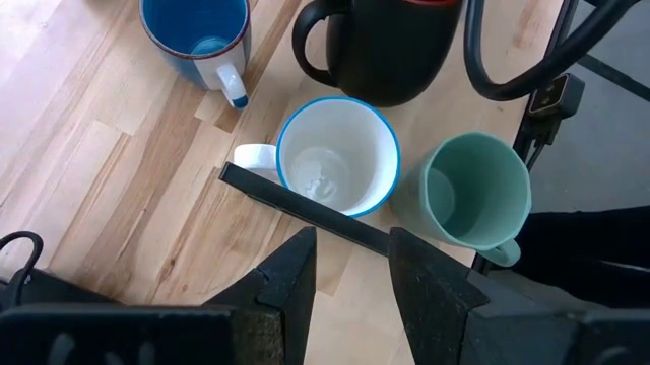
Q1. Could you tell me how far to the left or right the white blue-rimmed mug @ (335, 156) is from the fingers, in cm? Answer in JSON. Count right as positive.
A1. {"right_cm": -0.3}

